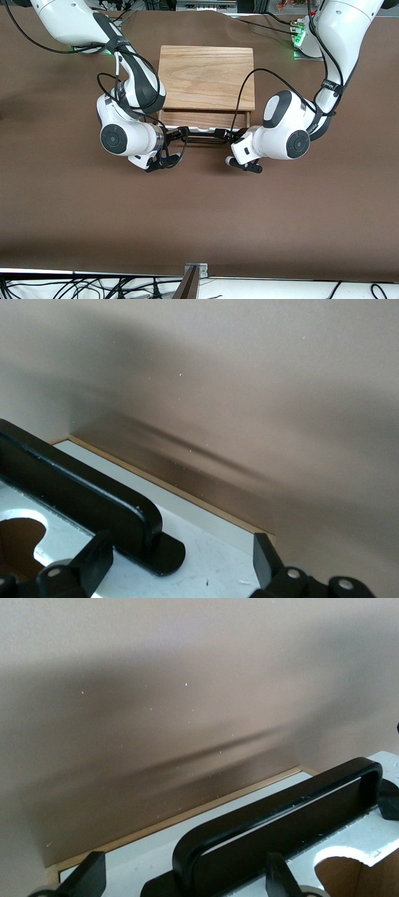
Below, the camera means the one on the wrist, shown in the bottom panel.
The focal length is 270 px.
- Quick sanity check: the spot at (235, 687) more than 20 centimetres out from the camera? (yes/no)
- yes
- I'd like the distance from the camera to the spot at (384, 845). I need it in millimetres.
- 200 millimetres
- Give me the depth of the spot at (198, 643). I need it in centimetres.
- 26.4 centimetres
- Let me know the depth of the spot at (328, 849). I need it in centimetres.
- 19.9 centimetres
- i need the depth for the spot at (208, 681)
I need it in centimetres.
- 28.2 centimetres
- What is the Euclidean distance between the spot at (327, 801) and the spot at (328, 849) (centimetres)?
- 4.4 centimetres
